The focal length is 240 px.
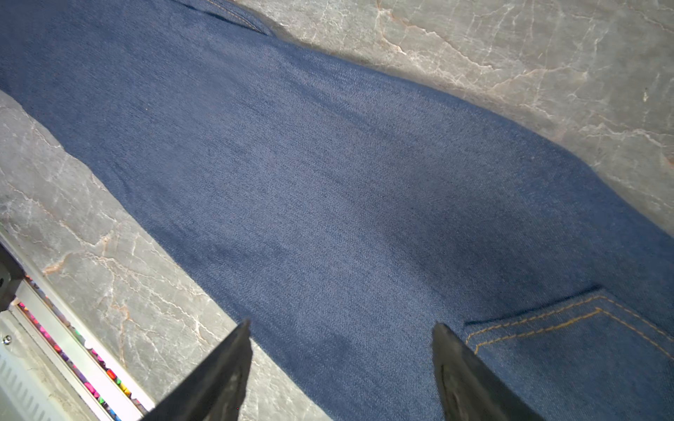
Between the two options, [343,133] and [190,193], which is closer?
[343,133]

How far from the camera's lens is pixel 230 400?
0.078m

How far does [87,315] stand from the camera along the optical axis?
25.0 cm

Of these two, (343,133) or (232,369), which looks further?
(343,133)

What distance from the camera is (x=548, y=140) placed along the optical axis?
16.4 centimetres

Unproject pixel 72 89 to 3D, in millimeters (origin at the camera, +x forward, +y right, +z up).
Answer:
(258, -292, 118)

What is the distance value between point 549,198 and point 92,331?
1.431 feet

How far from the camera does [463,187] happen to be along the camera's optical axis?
6.83 inches

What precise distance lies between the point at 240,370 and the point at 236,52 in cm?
23.4

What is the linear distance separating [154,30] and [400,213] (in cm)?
29.2

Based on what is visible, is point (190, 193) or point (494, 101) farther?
point (190, 193)

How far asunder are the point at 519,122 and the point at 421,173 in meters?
0.074

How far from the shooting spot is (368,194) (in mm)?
187

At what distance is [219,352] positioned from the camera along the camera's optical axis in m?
0.072

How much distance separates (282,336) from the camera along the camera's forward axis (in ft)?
0.653

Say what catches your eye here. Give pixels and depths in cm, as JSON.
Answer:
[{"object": "pocket", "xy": [569, 350], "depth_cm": 15.9}]

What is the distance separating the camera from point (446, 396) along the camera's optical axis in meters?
0.083

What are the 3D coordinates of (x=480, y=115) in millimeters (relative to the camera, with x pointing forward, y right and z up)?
(173, 104, 61)
